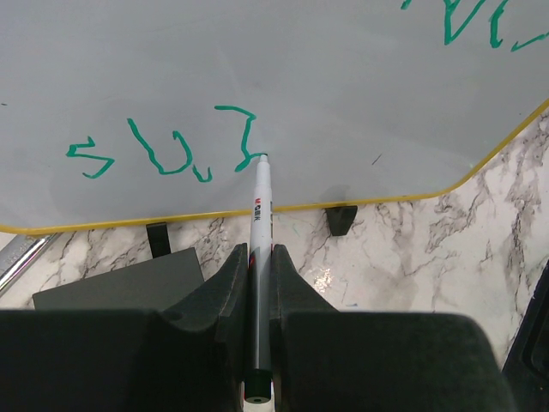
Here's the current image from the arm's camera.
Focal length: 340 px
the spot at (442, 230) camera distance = 31.3 cm.
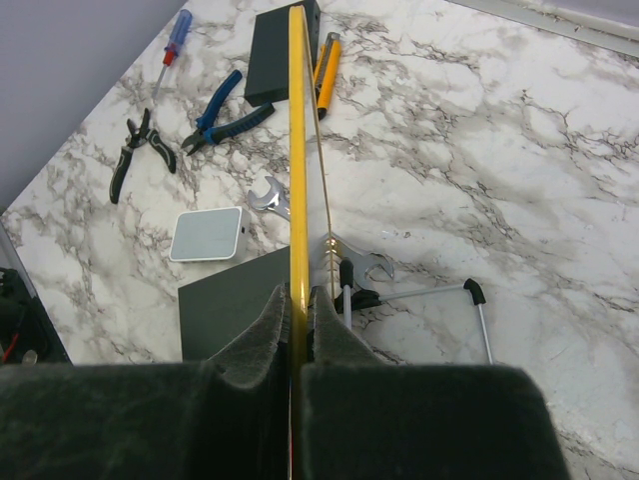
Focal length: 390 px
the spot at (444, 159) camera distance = 43.7 cm.
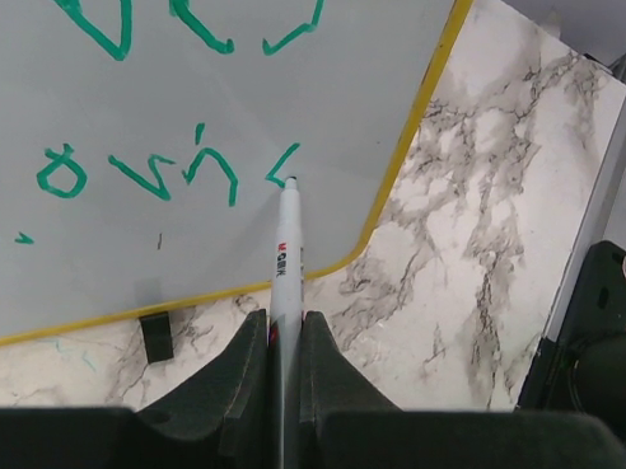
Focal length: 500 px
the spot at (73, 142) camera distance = 15.6 cm.
